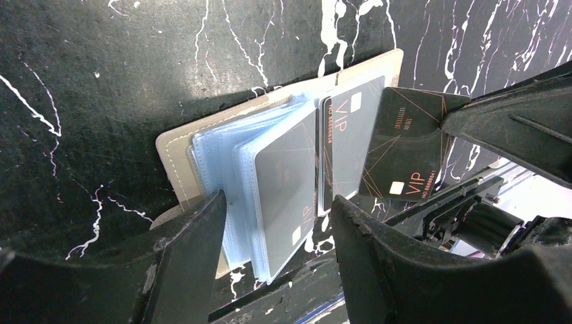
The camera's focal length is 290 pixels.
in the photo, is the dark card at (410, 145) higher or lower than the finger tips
higher
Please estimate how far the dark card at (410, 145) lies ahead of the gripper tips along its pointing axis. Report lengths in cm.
5.9 cm
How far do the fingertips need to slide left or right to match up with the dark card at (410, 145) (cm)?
right 9.3 cm
